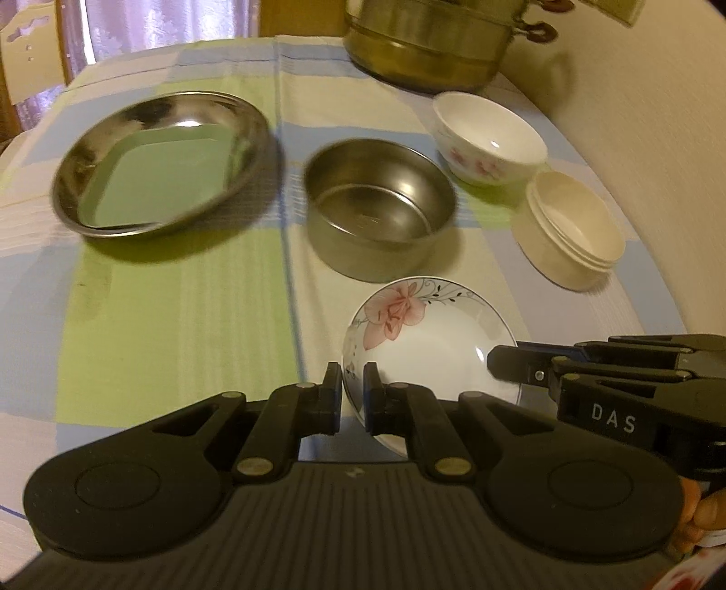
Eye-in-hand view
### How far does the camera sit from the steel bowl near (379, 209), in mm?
281 mm

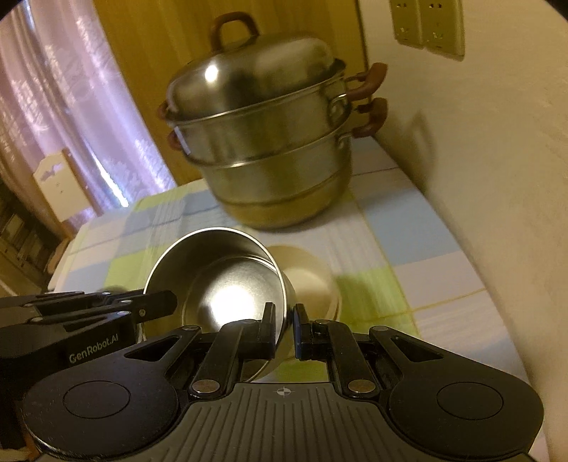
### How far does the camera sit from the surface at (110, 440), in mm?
33 mm

